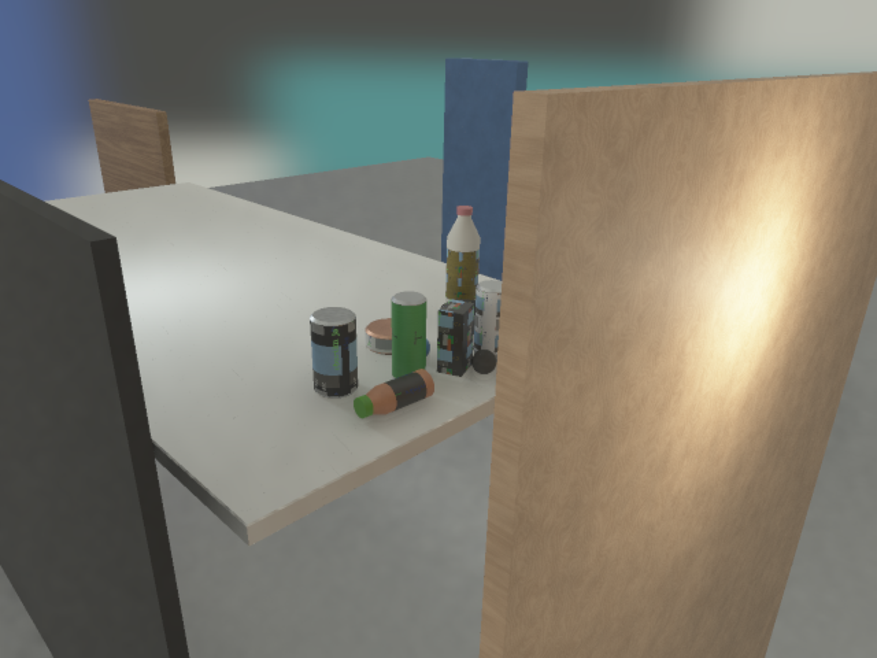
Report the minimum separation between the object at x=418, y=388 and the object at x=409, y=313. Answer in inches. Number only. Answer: 0.8
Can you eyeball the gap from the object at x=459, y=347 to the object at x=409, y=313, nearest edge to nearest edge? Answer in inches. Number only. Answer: 0.8
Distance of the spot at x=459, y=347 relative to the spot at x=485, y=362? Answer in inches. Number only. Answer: 1.9
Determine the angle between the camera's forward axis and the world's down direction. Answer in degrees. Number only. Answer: 67
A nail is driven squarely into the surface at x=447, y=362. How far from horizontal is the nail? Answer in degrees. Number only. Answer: 0
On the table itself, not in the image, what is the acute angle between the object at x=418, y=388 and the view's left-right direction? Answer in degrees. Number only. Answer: 41
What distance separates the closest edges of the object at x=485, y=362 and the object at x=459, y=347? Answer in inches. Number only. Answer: 0.3
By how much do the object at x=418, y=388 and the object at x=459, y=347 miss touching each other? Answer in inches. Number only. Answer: 2.7
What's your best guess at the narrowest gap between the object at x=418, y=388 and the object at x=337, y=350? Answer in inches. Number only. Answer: 1.8
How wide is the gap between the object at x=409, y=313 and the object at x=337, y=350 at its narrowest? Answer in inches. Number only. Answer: 2.3
